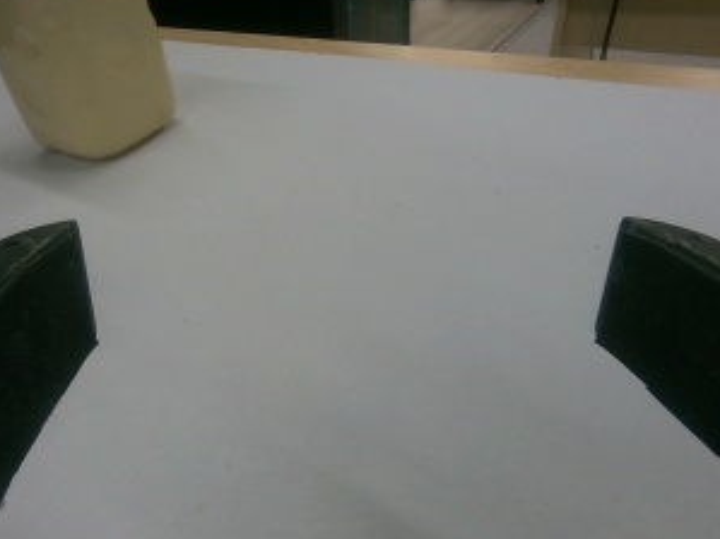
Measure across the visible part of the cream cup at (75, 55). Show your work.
Actual span ≈ 10.0 cm
Edge pixels: (2, 77), (157, 32)
Span in pixels = √((157 − 2)² + (77 − 32)²) = 161 px
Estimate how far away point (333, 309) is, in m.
0.212
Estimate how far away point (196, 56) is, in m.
0.512
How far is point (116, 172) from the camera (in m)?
0.331
